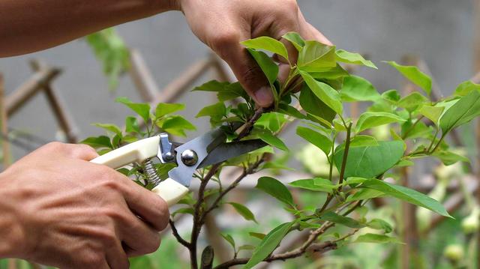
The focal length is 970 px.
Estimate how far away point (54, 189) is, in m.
0.69
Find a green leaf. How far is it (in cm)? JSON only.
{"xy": [406, 195], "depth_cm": 65.8}
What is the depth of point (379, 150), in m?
0.72
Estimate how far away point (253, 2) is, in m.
0.76
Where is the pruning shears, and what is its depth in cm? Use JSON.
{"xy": [179, 156], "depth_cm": 76.5}
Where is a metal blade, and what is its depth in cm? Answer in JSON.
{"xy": [231, 150], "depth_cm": 76.3}
